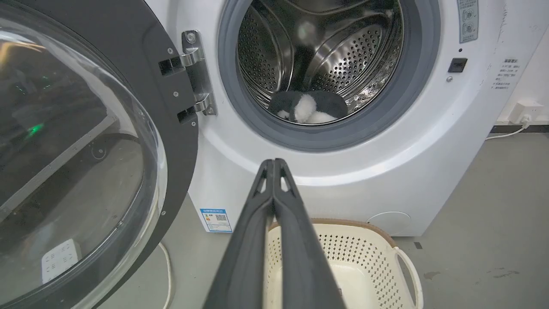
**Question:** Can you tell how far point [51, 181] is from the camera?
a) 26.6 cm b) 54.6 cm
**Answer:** a) 26.6 cm

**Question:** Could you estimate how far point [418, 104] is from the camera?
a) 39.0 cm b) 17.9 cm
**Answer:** a) 39.0 cm

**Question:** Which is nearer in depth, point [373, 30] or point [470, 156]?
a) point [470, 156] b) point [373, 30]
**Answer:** a) point [470, 156]

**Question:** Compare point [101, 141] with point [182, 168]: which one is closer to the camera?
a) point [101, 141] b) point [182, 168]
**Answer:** a) point [101, 141]

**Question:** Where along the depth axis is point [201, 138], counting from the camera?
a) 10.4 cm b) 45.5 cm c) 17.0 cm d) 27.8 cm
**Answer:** b) 45.5 cm

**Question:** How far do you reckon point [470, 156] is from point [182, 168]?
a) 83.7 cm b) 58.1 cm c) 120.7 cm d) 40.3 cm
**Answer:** b) 58.1 cm

